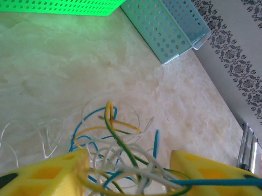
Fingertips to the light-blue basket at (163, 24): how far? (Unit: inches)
12.3 in
